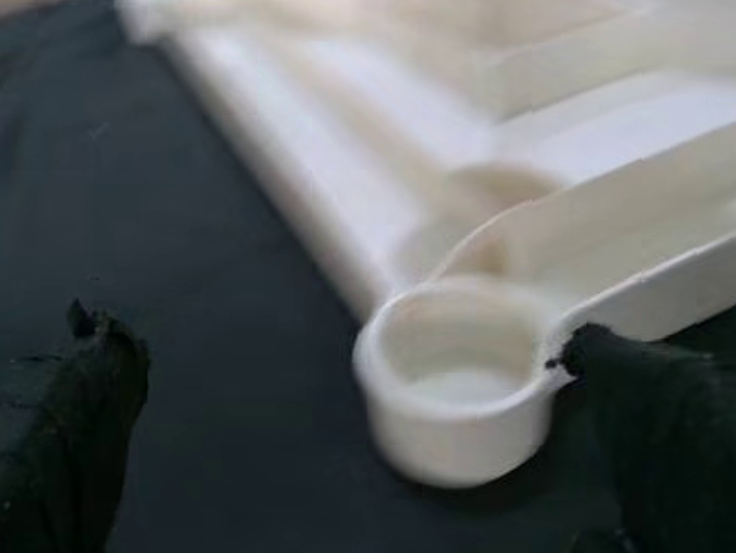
Q1. Is point (x=266, y=407) more than 10 centimeters from where the picture was taken?
A1. Yes

Q2. What distance separates point (x=78, y=346) from the camera in cm? Use a full sentence.
A2. Point (x=78, y=346) lies at roughly 9.0 centimeters from the camera.

Q3. Of point (x=83, y=385) and point (x=294, y=59), which sits deeper in the scene? Use a full sentence.
A3. Between point (x=83, y=385) and point (x=294, y=59), the object deeper in the scene is point (x=294, y=59).

Q4. Give me the depth of point (x=84, y=323). I need it in cm. Use a full sentence.
A4. The distance between the lens and point (x=84, y=323) is 9.9 centimeters.

Q5. How far is point (x=591, y=366) to point (x=266, y=407) in cm? Use a full sentence.
A5. In the real scene, point (x=591, y=366) and point (x=266, y=407) are separated by 15.9 centimeters, point to point.

Q6. Which one's nearer, point (x=726, y=129) or point (x=591, y=366)? Use a full sentence.
A6. In this photo, of point (x=726, y=129) and point (x=591, y=366), the one closer to the camera is point (x=591, y=366).

Q7. Could you work out the distance between point (x=83, y=385) and point (x=726, y=129) in cm? Use a full sentence.
A7. From point (x=83, y=385) to point (x=726, y=129) it is 23.5 centimeters.

